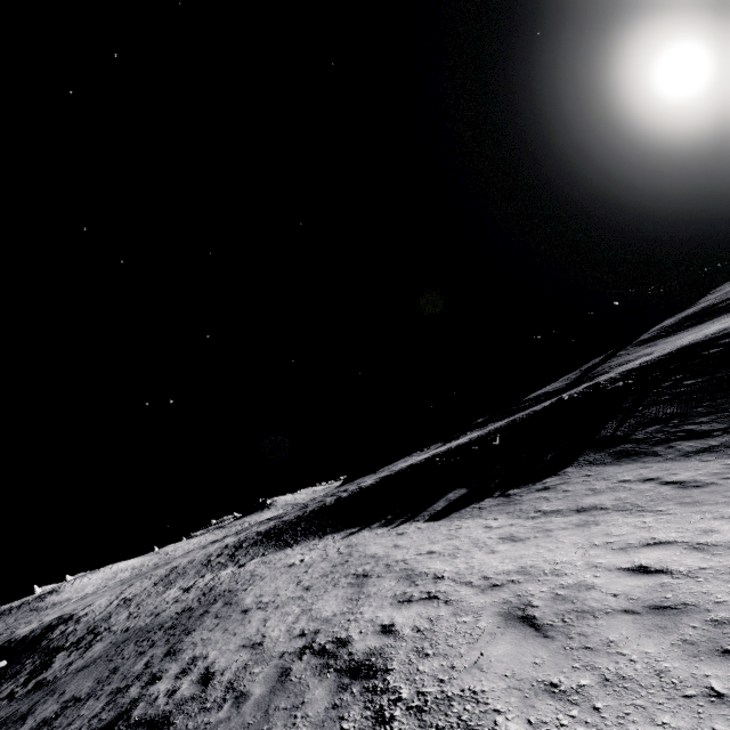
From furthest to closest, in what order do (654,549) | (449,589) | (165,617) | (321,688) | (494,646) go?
(165,617), (449,589), (654,549), (321,688), (494,646)

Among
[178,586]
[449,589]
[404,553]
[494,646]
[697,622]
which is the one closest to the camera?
[697,622]

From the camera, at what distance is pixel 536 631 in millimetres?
4781

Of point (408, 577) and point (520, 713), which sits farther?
point (408, 577)

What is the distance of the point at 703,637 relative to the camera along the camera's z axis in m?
3.66

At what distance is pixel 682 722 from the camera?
9.39 feet

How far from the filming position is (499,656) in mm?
4539

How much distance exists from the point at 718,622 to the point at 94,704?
506 inches

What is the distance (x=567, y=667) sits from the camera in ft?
12.8

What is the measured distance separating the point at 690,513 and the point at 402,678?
6136 mm

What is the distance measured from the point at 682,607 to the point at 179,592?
78.4ft

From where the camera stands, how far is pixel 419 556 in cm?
1020

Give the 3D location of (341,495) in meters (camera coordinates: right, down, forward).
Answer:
(-1.78, 9.94, 27.78)

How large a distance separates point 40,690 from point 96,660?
1.94 meters

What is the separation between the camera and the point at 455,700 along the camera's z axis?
13.2 feet

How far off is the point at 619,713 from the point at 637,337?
52.5 m

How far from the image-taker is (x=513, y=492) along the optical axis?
1334 centimetres

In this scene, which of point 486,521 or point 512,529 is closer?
point 512,529

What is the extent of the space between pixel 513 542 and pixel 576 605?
370 cm

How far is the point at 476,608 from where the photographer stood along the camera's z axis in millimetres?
5992

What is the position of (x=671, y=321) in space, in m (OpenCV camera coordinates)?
(34.77, -4.99, 41.44)

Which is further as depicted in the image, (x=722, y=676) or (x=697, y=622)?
(x=697, y=622)

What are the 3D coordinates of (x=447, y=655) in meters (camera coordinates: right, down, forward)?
(1.13, 3.95, 4.97)
